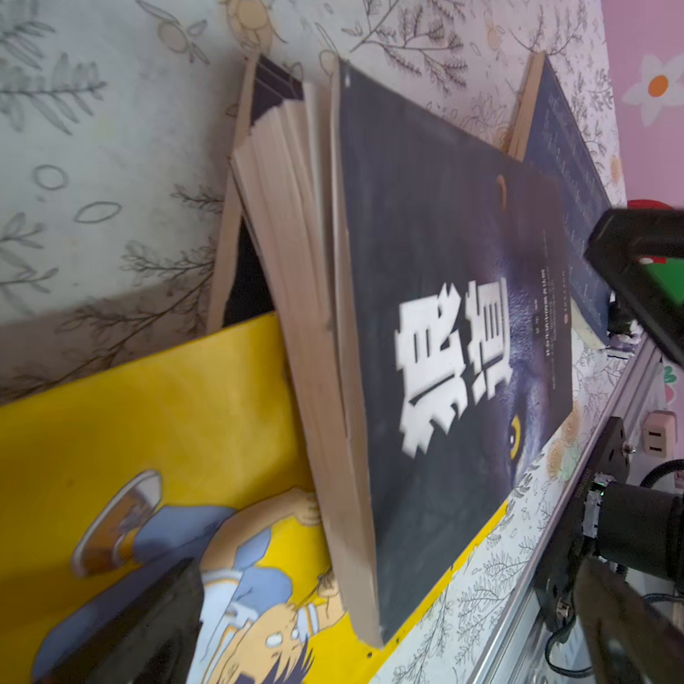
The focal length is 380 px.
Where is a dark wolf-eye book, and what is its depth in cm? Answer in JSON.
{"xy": [410, 229], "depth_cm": 11.3}
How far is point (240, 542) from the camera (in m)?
0.108
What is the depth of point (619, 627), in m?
0.076
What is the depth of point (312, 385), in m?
0.107
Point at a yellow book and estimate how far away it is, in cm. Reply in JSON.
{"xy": [33, 509], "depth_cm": 7.6}
